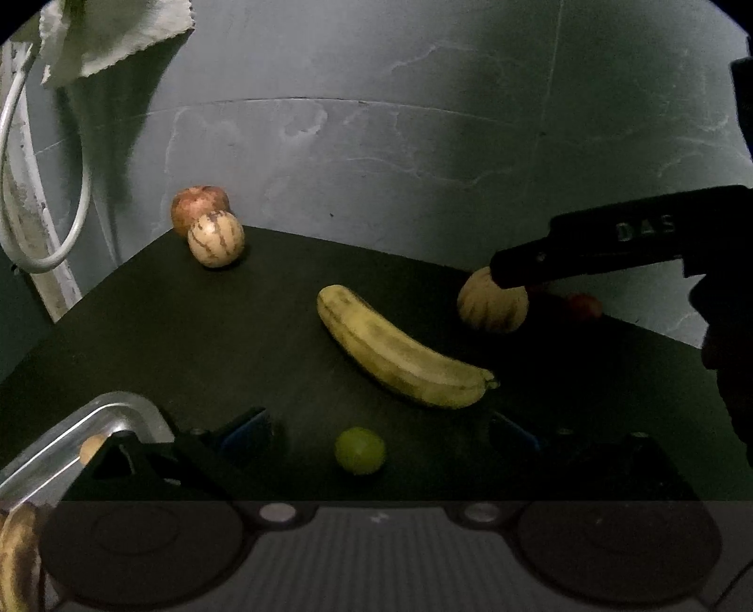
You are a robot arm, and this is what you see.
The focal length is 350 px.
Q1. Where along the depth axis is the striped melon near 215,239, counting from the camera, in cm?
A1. About 27 centimeters

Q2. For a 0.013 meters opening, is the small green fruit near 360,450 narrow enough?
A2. No

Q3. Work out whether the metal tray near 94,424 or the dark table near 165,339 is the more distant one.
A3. The dark table

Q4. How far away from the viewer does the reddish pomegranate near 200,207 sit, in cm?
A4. About 30 centimeters

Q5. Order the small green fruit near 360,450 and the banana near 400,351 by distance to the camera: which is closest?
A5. The small green fruit

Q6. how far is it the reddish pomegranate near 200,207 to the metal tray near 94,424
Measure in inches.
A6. About 9 inches

